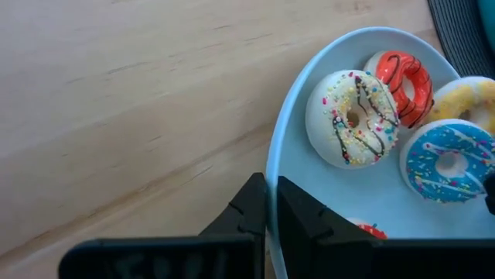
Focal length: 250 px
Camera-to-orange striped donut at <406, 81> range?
13.6 centimetres
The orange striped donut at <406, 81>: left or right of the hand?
right
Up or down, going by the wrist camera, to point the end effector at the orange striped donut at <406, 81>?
up
